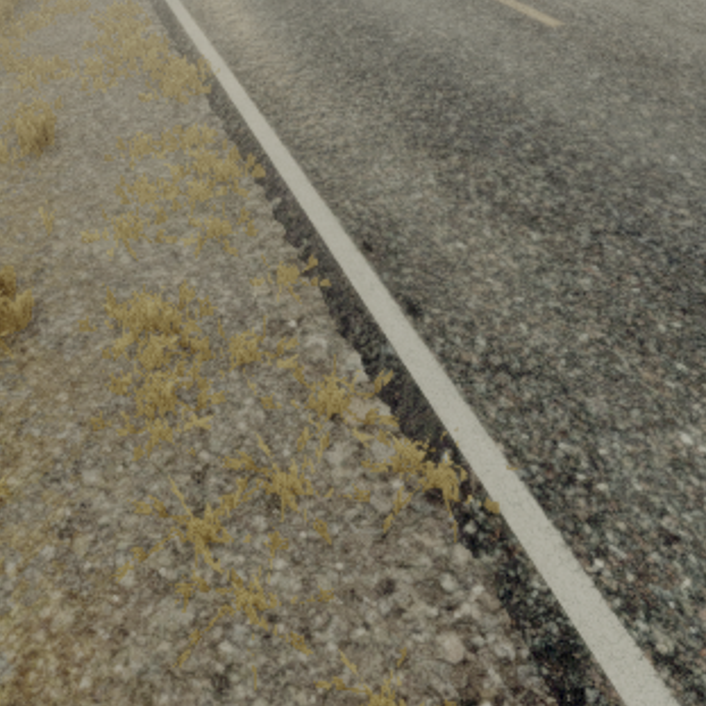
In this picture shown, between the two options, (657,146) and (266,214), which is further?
(657,146)

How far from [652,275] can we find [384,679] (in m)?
2.98

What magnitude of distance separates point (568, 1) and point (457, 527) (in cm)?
734

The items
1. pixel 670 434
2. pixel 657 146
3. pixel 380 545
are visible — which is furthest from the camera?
pixel 657 146

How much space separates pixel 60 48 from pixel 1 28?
1.38 meters

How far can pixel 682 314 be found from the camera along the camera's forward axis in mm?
4480

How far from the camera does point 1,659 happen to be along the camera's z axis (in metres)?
2.98

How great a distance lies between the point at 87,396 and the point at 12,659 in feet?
4.85

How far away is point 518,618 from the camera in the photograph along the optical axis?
3.28 metres

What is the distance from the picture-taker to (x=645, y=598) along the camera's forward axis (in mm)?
3265

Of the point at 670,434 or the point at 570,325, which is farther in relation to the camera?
the point at 570,325

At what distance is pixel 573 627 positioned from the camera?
318cm

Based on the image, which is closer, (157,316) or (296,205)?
(157,316)

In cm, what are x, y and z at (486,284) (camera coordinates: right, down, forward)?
(79, -45, 467)

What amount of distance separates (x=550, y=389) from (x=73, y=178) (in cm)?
422

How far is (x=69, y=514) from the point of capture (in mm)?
3498

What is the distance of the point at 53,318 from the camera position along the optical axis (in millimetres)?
4528

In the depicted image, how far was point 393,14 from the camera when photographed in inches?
328

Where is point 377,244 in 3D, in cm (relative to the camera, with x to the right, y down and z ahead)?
(14, -76, 500)

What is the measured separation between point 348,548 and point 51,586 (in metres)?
1.35

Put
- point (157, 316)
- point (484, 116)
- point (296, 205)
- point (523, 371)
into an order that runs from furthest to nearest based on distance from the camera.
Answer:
point (484, 116) → point (296, 205) → point (157, 316) → point (523, 371)

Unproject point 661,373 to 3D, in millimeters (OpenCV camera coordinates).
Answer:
(1541, 67, 4144)

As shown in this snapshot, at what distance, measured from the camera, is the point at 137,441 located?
385 cm
